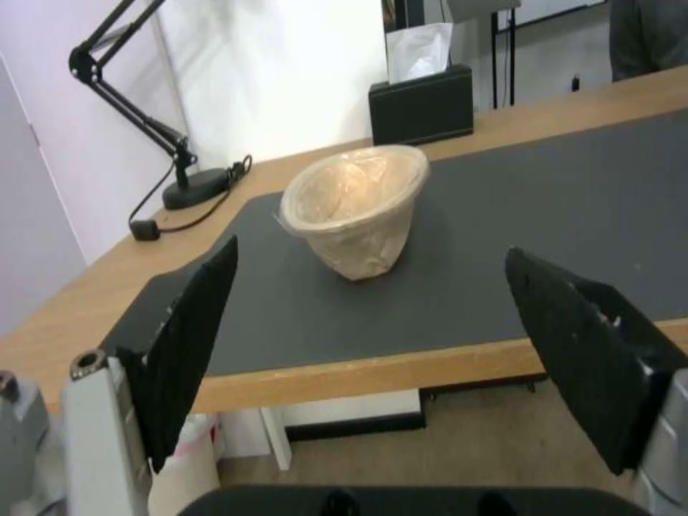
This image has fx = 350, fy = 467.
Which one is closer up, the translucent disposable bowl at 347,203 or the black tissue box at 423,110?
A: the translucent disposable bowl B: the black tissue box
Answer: A: the translucent disposable bowl
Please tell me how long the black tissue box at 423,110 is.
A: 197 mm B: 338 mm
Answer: A: 197 mm
